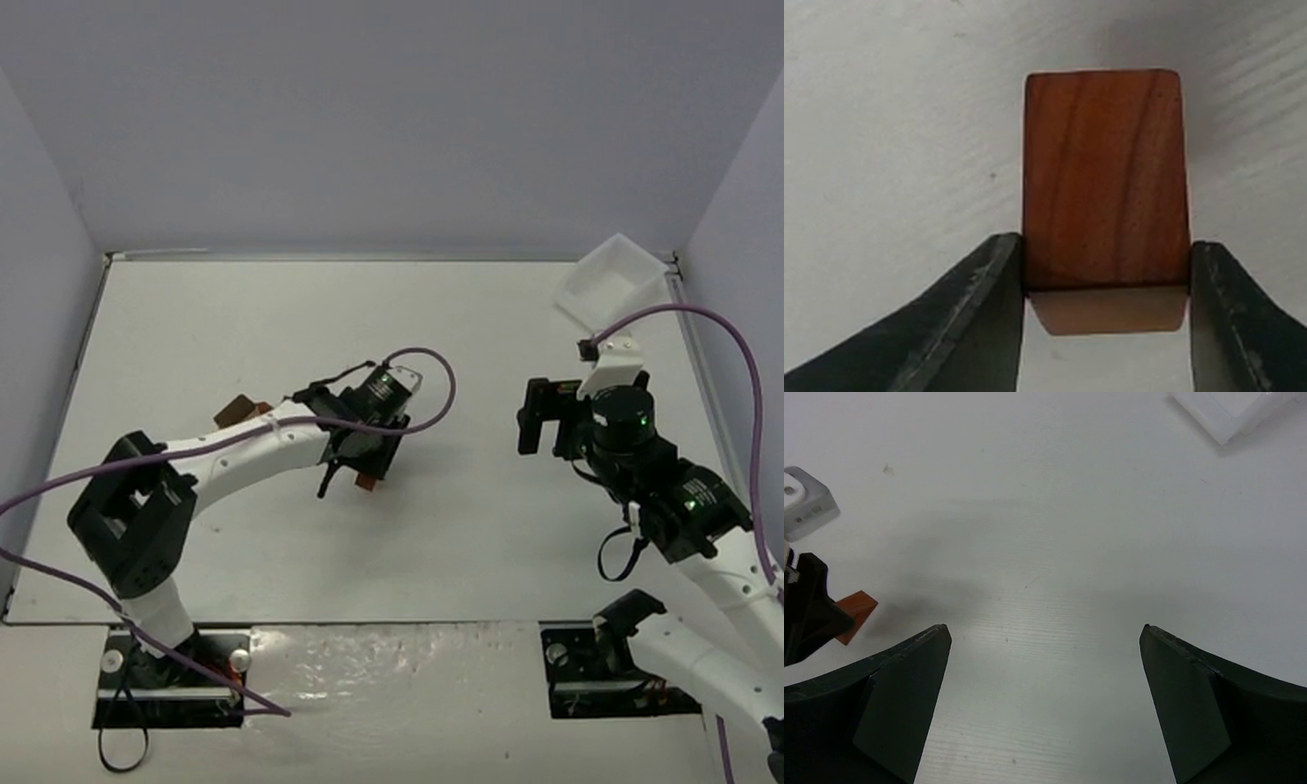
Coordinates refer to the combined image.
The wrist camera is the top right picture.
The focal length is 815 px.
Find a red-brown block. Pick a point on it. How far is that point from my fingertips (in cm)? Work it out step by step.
Where the fingertips would meet: pixel (1109, 257), depth ~ 14.9 cm
Red-brown block: pixel (1105, 177), depth ~ 14.6 cm
Ahead = object depth - fingertip depth = 14.6 - 14.9 = -0.3 cm
Right of the fingertips ~ -0.1 cm
Down from the fingertips ~ -1.5 cm
Total distance = sqrt(ahead**2 + right**2 + down**2) = sqrt((-0.3)**2 + (-0.1)**2 + (-1.5)**2) = 1.5 cm
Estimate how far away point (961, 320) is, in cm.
10.1
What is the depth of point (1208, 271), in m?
0.125
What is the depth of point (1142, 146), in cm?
14.7
